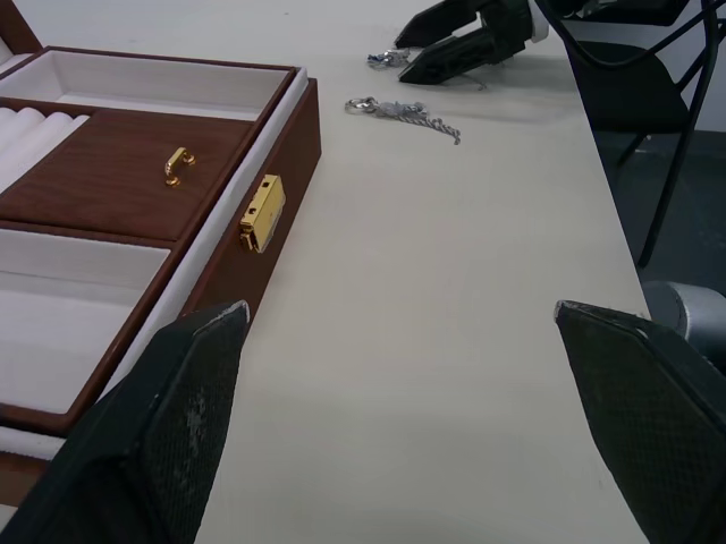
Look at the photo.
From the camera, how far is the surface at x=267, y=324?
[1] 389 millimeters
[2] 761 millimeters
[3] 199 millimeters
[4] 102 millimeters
3
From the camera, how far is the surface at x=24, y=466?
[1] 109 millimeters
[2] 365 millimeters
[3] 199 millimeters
1
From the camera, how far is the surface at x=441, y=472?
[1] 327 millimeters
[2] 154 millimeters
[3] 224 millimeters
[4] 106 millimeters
2
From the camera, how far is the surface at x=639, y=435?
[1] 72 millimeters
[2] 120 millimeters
1
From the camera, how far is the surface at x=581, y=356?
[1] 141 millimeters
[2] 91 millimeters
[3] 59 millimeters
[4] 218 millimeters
2
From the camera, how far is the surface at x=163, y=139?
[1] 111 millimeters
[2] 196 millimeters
2
